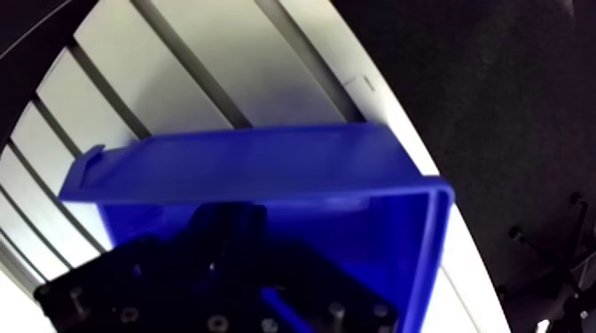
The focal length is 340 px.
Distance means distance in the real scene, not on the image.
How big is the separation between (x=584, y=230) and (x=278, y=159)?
1.899 metres

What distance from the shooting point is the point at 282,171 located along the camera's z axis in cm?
12.2

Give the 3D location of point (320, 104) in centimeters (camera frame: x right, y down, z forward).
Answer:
(1.3, -3.6, 17.0)

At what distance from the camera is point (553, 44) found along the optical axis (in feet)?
3.067

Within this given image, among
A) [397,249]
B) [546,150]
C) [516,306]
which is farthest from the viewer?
[516,306]

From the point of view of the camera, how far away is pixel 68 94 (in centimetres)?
17.0

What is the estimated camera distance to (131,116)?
179 mm

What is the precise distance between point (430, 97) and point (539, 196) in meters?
0.732

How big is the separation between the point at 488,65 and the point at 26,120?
48.69 inches

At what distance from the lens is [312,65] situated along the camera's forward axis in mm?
166

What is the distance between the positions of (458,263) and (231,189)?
0.588 ft

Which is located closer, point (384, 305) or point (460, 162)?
point (384, 305)

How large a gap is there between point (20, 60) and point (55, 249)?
0.158 metres

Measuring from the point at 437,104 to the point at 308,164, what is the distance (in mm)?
1084

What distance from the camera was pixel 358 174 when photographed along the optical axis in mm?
118

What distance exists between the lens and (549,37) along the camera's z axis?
0.925 m

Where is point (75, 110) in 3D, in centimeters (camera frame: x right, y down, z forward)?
(-13.4, -4.0, 17.4)

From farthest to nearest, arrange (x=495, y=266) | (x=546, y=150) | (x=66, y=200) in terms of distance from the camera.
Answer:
(x=495, y=266), (x=546, y=150), (x=66, y=200)

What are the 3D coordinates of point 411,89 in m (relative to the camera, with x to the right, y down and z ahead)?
(0.386, -0.286, 1.047)

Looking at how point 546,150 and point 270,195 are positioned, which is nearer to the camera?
point 270,195

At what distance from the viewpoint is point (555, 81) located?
995 mm

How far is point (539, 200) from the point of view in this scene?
1.221m

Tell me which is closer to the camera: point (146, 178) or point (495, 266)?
point (146, 178)
